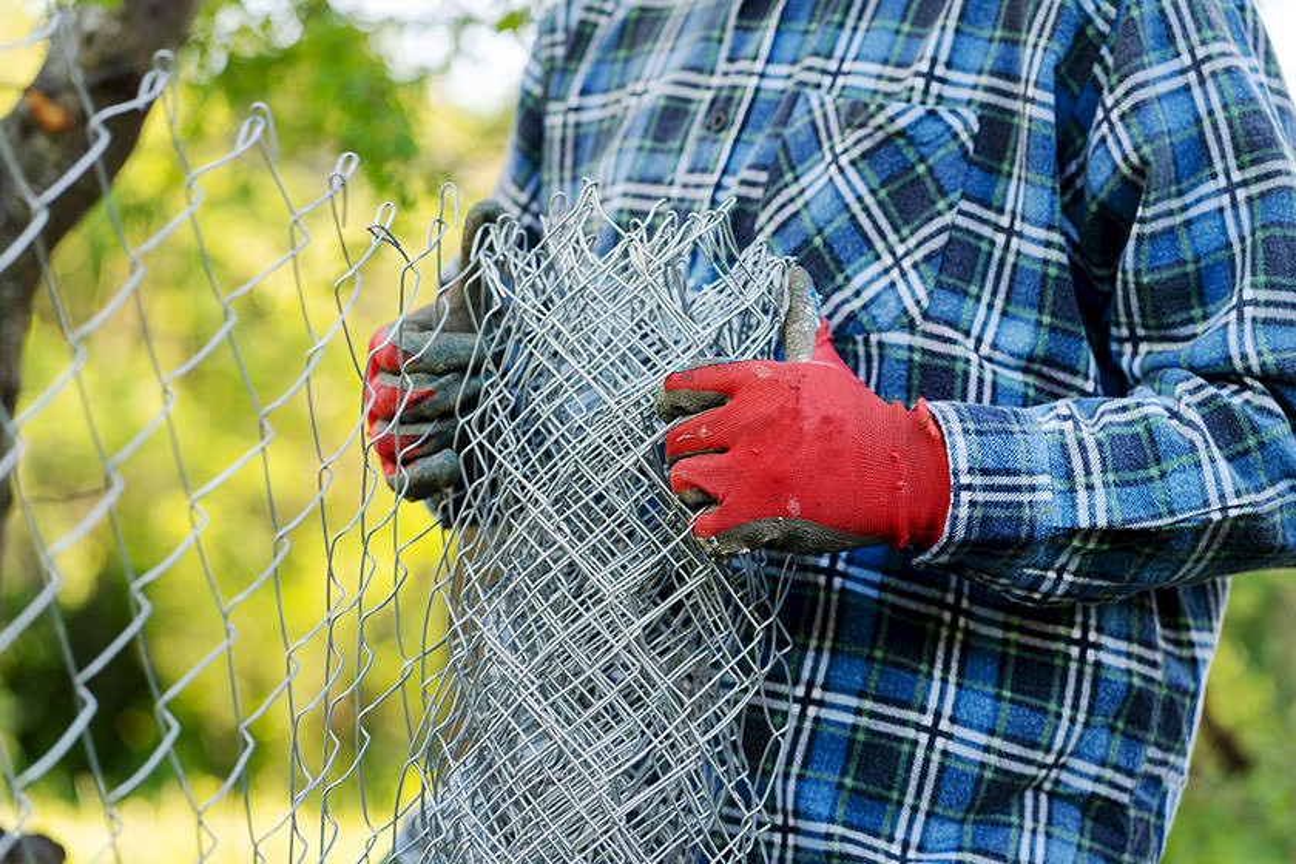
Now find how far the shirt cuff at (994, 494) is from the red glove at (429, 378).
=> Close to 1.1 feet.
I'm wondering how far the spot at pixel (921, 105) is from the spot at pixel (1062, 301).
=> About 0.5 feet, straight-line.
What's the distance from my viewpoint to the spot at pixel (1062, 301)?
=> That's 4.1 feet.
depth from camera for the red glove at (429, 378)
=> The depth is 4.1 feet.
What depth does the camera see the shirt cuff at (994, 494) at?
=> Approximately 3.8 feet.
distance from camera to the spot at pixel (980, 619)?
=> Approximately 4.0 feet.
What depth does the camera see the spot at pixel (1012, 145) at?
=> That's 4.1 feet.
